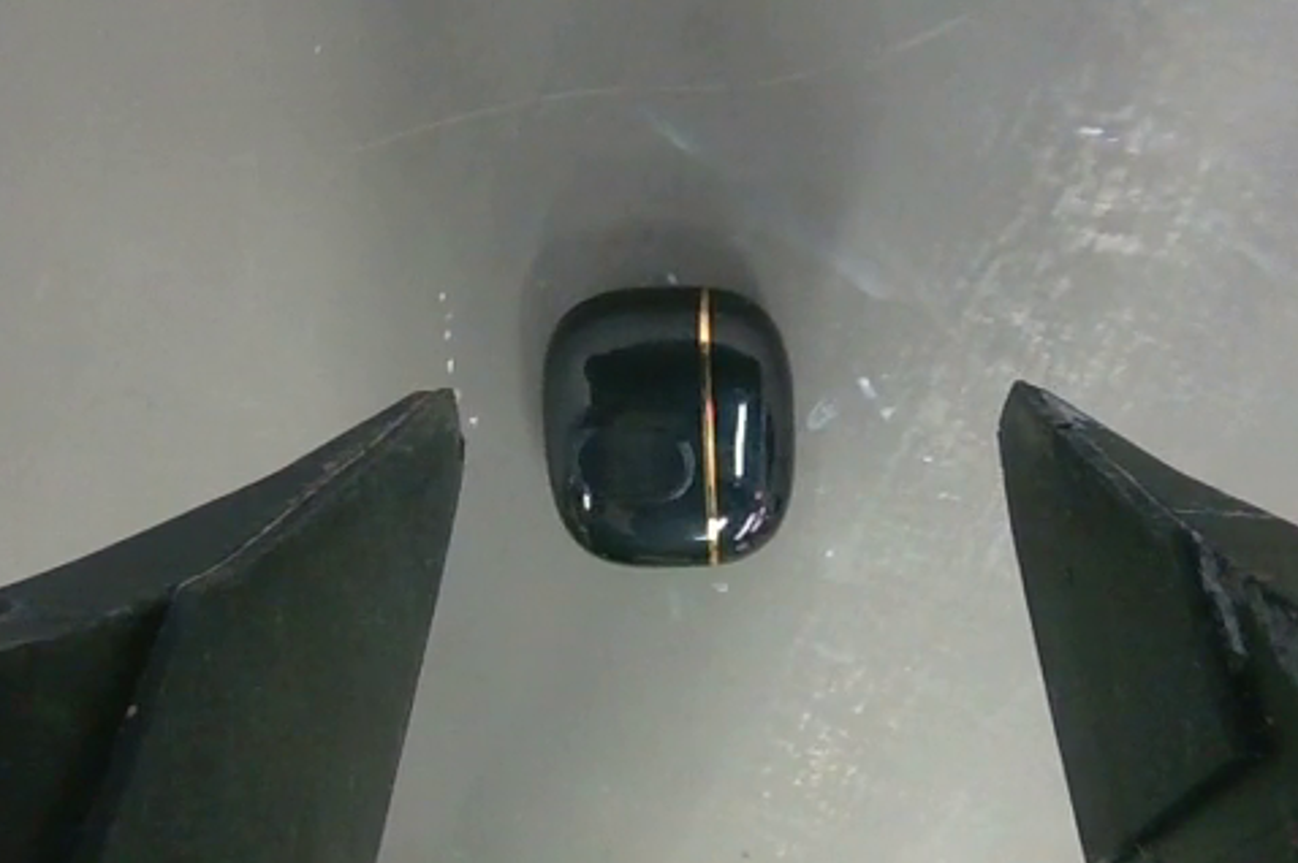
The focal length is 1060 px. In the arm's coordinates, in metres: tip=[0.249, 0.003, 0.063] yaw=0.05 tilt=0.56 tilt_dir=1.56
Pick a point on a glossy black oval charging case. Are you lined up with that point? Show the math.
Glossy black oval charging case: at (666, 381)
Going straight down, the gripper lands at: (722, 340)
Gap right in the image ~ -0.009 m
Gap up in the image ~ -0.007 m
Image right, in the arm's axes = (cos(yaw), sin(yaw)) = (cos(0.05), sin(0.05)) = (0.999, 0.050)
Image up, in the arm's axes = (-sin(yaw), cos(yaw)) = (-0.050, 0.999)
Move = gap right * image right + gap up * image up = -0.009 * (0.999, 0.050) + (-0.007) * (-0.050, 0.999) = (-0.009, -0.007) m
Target = tip + move = (0.249, 0.003) + (-0.009, -0.007) = (0.240, -0.004) m
Length of the move = sqrt((-0.009)**2 + (-0.007)**2) = 0.011 m
Lined up (within 0.02 m)? 0.011 < 0.02, so yes
